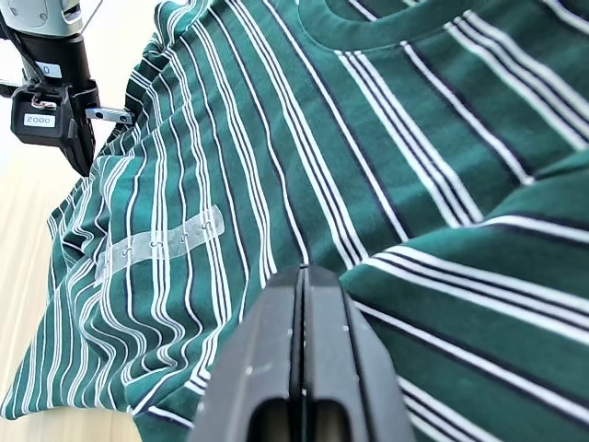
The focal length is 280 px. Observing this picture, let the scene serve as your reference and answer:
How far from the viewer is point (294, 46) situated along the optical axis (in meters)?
0.168

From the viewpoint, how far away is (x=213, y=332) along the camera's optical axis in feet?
0.471

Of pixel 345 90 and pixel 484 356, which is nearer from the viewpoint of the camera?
pixel 484 356

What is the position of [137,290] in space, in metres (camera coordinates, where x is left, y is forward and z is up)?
(0.109, 0.190, -0.035)

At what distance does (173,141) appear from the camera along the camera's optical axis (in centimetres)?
23.4

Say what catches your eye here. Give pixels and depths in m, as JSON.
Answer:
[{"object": "T-shirt", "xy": [275, 138], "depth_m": 0.157}]

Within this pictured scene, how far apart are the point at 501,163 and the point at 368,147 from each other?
49 mm

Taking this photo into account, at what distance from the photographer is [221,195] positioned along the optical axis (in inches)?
7.03

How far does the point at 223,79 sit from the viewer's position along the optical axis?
0.692 feet

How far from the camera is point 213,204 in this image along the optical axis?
0.180 meters

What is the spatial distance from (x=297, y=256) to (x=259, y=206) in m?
0.043

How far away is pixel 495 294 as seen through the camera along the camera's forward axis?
0.072m

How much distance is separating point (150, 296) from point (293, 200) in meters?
0.119

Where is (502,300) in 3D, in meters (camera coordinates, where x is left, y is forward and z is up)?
(-0.052, 0.071, -0.016)

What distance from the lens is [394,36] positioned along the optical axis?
13.0 centimetres

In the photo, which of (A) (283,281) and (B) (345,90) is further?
(B) (345,90)

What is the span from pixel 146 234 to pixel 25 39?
213 mm

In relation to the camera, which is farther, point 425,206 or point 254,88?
point 254,88
